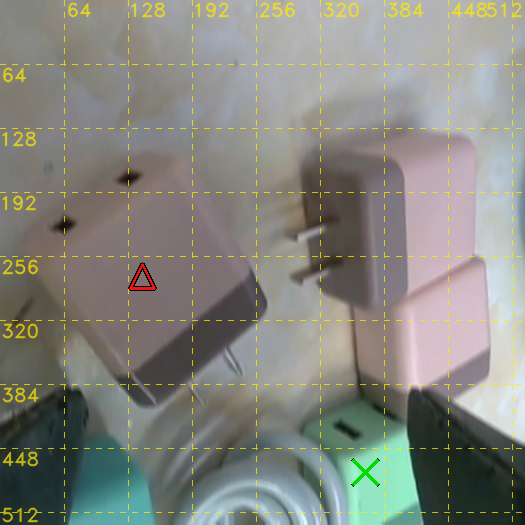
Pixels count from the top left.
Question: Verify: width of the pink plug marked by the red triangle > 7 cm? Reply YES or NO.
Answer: NO

